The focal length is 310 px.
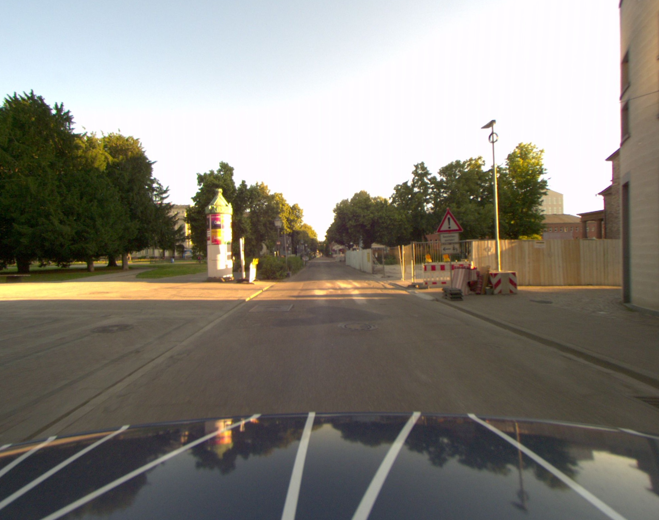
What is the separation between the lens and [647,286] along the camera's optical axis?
7.19 metres

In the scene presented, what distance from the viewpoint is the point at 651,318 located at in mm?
7099

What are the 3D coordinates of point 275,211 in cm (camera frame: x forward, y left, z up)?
(5687, 1021, 889)

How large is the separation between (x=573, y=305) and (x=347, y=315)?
22.2 ft

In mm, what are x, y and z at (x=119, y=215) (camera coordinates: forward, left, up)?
(26072, 18457, 3938)

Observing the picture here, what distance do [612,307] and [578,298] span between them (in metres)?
1.79

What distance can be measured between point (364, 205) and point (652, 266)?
42.4 m

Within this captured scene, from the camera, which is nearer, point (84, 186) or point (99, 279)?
point (99, 279)

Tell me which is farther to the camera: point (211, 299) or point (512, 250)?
point (512, 250)

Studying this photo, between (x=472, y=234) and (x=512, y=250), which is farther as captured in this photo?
(x=472, y=234)

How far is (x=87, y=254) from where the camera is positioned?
24.8 m

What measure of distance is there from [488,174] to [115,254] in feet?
186

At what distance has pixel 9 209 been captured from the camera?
20.8 m

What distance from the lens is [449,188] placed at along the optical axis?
155 feet

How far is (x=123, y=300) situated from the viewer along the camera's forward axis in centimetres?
1085

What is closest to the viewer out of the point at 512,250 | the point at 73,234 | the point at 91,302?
the point at 91,302

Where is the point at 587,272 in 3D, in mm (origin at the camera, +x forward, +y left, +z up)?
(14000, -10978, -542)

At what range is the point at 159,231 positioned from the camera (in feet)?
103

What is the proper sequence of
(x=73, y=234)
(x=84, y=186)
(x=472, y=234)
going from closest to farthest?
(x=73, y=234)
(x=84, y=186)
(x=472, y=234)

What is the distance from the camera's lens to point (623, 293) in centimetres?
852

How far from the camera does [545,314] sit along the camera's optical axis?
8.33 m

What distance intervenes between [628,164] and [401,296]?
7334 millimetres

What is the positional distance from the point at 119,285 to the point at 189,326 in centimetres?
1138
